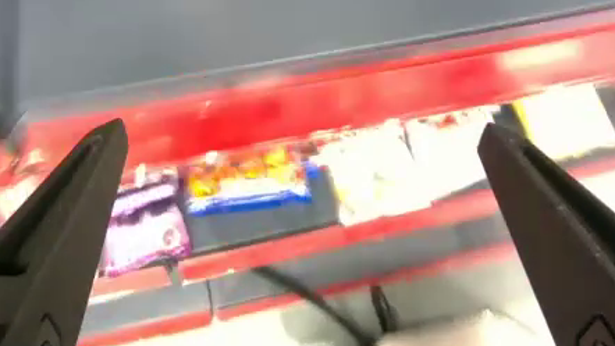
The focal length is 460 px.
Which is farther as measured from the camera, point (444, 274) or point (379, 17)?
point (444, 274)

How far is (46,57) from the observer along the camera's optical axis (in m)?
0.208

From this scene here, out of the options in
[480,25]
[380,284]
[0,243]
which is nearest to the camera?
[0,243]

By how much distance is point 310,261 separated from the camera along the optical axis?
97.5 centimetres

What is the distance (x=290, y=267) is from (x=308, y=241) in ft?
1.240

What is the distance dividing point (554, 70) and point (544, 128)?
0.457 m

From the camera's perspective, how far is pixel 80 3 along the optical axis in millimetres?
221

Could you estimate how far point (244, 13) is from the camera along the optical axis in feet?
0.739

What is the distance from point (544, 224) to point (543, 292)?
0.049ft

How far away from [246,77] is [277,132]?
3.4cm

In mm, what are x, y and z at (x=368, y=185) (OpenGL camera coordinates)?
(78, -17, -611)

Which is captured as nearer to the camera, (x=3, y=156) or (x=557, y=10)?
(x=3, y=156)

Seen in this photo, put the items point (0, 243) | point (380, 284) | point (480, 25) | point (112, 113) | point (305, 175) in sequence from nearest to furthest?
point (0, 243) < point (112, 113) < point (480, 25) < point (305, 175) < point (380, 284)

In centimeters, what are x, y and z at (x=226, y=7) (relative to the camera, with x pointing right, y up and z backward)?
(-4.2, 8.4, -22.5)

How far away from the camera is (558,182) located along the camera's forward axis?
0.350ft

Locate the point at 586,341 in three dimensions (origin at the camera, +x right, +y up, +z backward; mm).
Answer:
(51, -31, -90)

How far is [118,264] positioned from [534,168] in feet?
1.782

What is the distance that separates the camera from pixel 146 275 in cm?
57.0

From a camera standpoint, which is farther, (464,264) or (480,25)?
(464,264)

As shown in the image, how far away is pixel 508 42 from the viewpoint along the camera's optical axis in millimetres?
230

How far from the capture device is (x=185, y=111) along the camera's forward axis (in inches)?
8.16

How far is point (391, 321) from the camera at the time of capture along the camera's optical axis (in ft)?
3.420

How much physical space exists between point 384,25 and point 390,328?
922 mm
